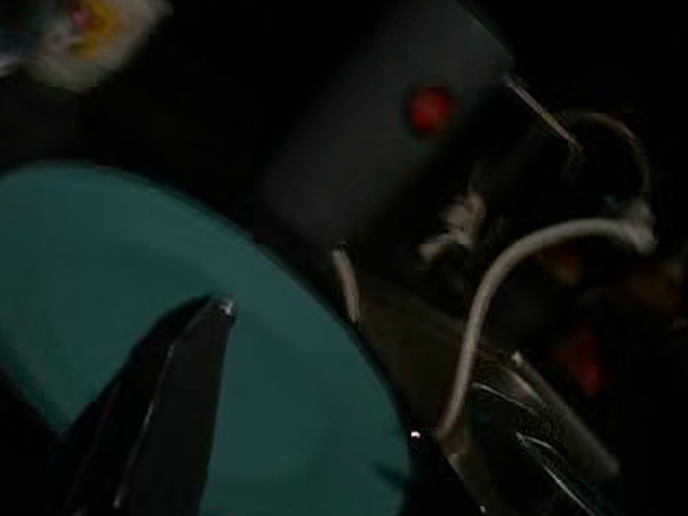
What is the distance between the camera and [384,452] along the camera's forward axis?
32.5 centimetres

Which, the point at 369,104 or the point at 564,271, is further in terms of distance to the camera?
the point at 564,271

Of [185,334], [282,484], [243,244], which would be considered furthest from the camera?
[243,244]

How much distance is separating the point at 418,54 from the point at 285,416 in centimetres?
34.5

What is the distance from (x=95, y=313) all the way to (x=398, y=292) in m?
0.486

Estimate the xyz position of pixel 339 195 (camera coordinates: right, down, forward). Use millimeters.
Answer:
(-3, -55, 585)

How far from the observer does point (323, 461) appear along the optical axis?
0.302 m

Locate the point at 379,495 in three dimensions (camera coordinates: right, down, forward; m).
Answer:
(0.015, 0.103, 0.295)

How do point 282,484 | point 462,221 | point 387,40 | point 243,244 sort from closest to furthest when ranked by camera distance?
point 282,484
point 243,244
point 387,40
point 462,221

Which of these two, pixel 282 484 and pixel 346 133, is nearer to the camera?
pixel 282 484

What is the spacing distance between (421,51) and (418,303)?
30.7cm

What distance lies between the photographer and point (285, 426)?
30.9 centimetres

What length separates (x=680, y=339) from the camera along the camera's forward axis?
8.5 centimetres

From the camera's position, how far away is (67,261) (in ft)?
0.936

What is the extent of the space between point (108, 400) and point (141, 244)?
275 mm

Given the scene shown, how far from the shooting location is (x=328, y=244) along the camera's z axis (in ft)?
2.019

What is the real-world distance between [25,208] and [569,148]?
488mm

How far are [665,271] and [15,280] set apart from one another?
35.22 inches

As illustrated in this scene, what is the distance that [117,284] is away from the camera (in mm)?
303

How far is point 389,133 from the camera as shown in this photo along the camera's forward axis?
22.22 inches

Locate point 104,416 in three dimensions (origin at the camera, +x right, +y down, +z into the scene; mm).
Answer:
(-27, 18, 77)

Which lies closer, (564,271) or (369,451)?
(369,451)

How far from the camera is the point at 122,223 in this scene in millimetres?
337
